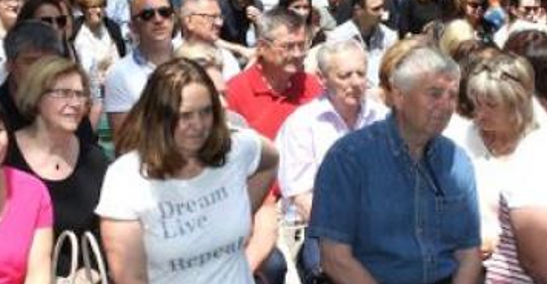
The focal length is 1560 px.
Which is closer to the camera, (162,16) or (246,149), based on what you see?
(246,149)

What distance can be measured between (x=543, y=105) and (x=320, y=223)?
2.18 m

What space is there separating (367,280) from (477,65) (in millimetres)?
1535

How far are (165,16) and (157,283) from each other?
3.54 meters

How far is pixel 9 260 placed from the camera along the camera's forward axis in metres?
5.01

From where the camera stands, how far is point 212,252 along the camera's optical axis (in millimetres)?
5111

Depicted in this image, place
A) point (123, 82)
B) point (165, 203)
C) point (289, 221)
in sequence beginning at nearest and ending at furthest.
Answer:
point (165, 203) → point (289, 221) → point (123, 82)

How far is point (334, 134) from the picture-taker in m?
6.34

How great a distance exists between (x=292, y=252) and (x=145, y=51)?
2.41 meters

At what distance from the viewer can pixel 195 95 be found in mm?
5100

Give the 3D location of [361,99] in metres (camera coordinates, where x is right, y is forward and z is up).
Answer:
(0.37, 6.47, 0.18)

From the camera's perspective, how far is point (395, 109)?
5333 mm

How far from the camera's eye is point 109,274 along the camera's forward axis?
5.24 metres

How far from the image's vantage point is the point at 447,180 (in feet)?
17.3

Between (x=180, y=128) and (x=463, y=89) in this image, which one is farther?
(x=463, y=89)

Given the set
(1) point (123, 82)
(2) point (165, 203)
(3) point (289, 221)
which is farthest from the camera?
(1) point (123, 82)

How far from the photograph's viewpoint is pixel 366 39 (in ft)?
35.1

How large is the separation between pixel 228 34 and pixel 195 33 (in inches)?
199

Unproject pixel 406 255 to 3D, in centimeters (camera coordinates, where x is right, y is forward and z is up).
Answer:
(44, 522, -38)

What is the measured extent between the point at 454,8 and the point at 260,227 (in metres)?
6.92

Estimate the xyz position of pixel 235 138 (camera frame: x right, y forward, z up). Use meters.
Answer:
(-0.13, 5.42, 0.01)

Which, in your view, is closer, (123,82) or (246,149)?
(246,149)

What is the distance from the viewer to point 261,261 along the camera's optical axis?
18.3 ft
